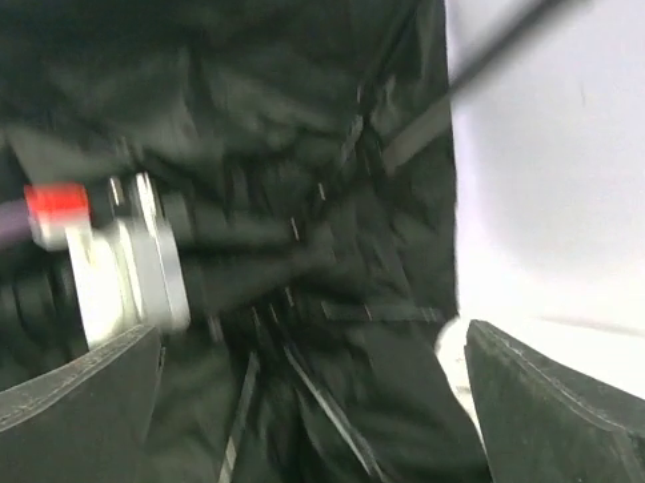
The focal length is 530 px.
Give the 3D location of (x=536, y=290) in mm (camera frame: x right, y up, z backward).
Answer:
(287, -66, -692)

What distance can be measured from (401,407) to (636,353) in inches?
13.35

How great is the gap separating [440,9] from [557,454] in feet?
1.687

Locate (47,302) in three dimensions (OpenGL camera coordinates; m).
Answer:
(-0.151, -0.034, -0.287)

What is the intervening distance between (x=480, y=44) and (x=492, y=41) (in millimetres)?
13

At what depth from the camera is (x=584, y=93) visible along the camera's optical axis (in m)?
0.495

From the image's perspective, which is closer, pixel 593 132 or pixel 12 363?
pixel 12 363

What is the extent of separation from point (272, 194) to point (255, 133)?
59 millimetres

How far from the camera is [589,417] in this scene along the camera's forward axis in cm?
7.8

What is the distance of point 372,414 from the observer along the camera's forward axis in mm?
462

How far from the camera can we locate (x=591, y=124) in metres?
0.510

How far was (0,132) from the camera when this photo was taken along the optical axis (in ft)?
0.895

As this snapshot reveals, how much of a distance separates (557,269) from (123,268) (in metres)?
0.579

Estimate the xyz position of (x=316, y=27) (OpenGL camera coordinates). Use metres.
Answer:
(-0.005, 0.200, -0.497)

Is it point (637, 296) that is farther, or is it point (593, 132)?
point (637, 296)

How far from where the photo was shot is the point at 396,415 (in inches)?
18.42

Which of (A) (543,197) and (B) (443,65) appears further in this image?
(A) (543,197)

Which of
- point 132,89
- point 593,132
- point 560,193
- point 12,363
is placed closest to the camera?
point 12,363

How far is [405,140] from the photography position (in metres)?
0.552

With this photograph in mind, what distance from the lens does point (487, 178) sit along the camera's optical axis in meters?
0.627

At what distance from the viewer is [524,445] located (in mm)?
101

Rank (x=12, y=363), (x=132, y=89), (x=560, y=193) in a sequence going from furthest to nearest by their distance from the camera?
(x=560, y=193), (x=132, y=89), (x=12, y=363)

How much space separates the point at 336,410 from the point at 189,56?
33.5cm
